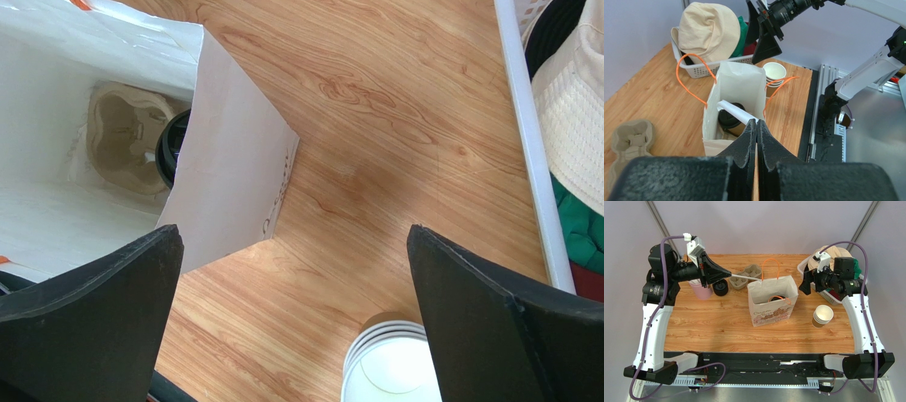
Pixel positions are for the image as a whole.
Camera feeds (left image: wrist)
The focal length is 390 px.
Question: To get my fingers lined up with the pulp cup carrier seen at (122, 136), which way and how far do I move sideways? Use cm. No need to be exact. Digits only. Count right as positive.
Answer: -19

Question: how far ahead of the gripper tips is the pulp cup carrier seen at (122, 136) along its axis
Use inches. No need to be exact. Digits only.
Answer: 9

